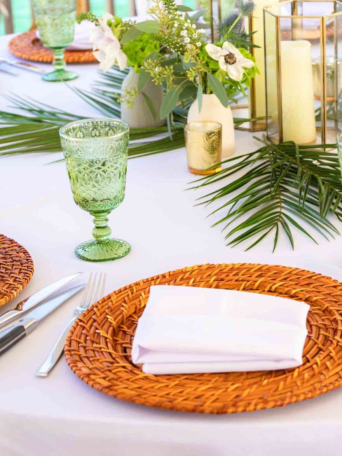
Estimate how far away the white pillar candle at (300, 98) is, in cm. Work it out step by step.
Edges: (294, 40), (299, 144)
True size ≈ 17.0 cm
Size in the image = sqrt((299 - 294)^2 + (144 - 40)^2) = 104 px
Focal length ≈ 880 px
Depth = focal length * true size / size in the image = 880 * 17.0 / 104 = 143.8 cm
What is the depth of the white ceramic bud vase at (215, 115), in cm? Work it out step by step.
Edges: (191, 104), (235, 150)
True size ≈ 10.6 cm
Size in the image = sqrt((235 - 191)^2 + (150 - 104)^2) = 64 px
Depth = focal length * true size / size in the image = 880 * 10.6 / 64 = 145.8 cm
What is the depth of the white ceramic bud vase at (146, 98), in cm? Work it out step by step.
Edges: (130, 68), (130, 127)
True size ≈ 10.8 cm
Size in the image = 127 - 68 = 59 px
Depth = focal length * true size / size in the image = 880 * 10.8 / 59 = 161.1 cm
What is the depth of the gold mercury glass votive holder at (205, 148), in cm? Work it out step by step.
Edges: (203, 120), (203, 175)
True size ≈ 8.6 cm
Size in the image = 175 - 120 = 55 px
Depth = focal length * true size / size in the image = 880 * 8.6 / 55 = 137.6 cm
